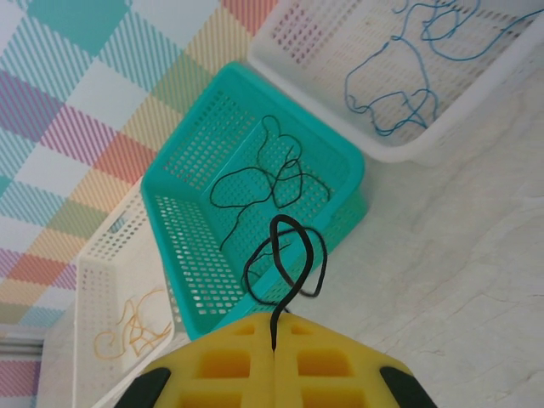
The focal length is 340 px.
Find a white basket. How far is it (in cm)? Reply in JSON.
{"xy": [310, 42], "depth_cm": 51.9}
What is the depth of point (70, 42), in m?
0.45
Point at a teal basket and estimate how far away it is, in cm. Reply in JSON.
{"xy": [218, 140], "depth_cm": 57.8}
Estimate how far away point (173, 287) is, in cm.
40.5
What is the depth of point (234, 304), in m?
0.42
